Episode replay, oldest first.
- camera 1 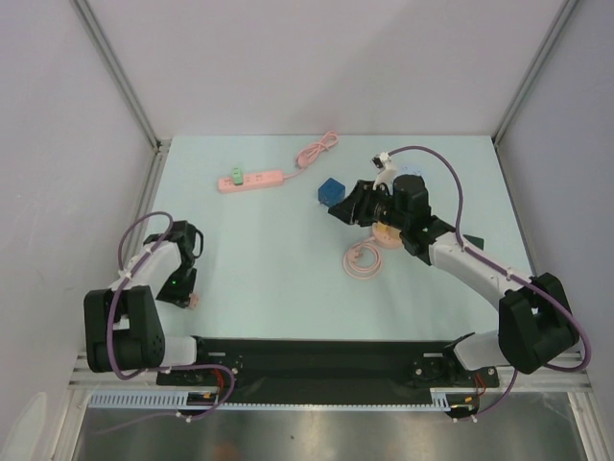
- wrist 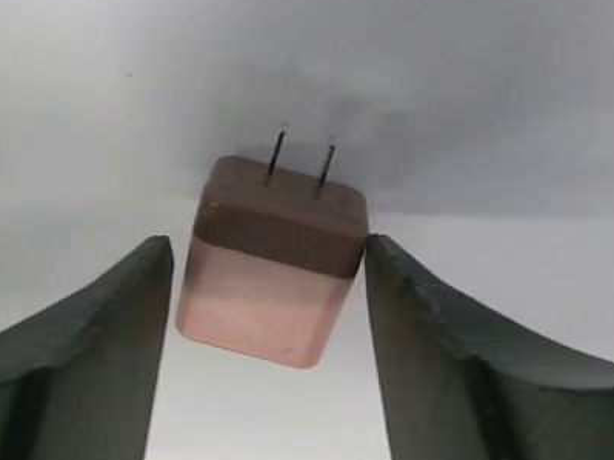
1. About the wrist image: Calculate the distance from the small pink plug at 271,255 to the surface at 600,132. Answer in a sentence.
Measured in 3D, the distance from the small pink plug at 271,255 to the surface at 600,132 is 0.092 meters.
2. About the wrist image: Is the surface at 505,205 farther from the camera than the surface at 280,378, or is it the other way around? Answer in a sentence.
From the camera's viewpoint, the farther of the surface at 505,205 and the surface at 280,378 is the surface at 280,378.
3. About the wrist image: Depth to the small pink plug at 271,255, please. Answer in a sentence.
The picture puts the small pink plug at 271,255 at a depth of 0.143 meters.
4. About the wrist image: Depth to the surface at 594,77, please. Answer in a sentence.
The distance from the camera to the surface at 594,77 is 0.152 meters.
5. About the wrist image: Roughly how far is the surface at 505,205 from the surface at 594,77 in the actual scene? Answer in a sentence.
The segment joining the surface at 505,205 and the surface at 594,77 has a length of 0.040 meters.
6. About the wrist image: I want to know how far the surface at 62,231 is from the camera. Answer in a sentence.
The depth of the surface at 62,231 is 0.174 meters.
